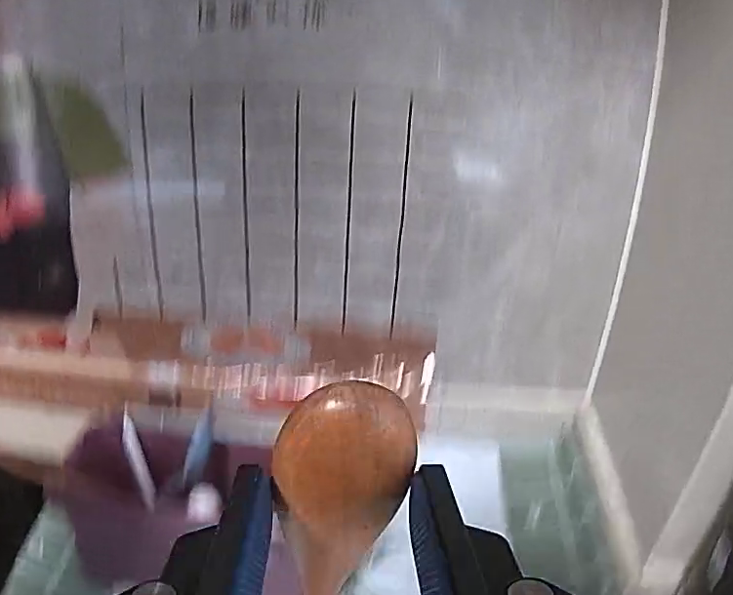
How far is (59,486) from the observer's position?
1.096ft

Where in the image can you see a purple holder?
(145, 495)

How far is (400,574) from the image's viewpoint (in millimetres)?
417

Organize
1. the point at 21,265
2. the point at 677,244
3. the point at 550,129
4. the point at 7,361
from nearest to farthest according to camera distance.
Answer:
1. the point at 677,244
2. the point at 550,129
3. the point at 21,265
4. the point at 7,361

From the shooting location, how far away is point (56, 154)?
0.447 m

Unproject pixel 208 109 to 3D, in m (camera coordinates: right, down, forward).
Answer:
(-0.118, -0.143, 0.427)

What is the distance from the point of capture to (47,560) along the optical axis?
1.267 ft

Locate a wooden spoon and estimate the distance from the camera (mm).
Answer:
[344,445], 120 mm

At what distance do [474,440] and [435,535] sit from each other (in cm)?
45.9

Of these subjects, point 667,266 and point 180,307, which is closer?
point 667,266

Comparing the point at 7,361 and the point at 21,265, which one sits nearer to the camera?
the point at 21,265

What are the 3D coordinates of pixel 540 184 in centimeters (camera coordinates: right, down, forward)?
(13.3, -8.7, 44.2)

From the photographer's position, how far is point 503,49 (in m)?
0.396

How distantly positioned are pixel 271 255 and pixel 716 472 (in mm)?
365

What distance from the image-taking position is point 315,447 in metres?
0.119

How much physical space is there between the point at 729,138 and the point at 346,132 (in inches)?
10.47

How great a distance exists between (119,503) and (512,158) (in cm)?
36.3

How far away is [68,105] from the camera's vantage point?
1.399ft

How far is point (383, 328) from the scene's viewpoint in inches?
20.00
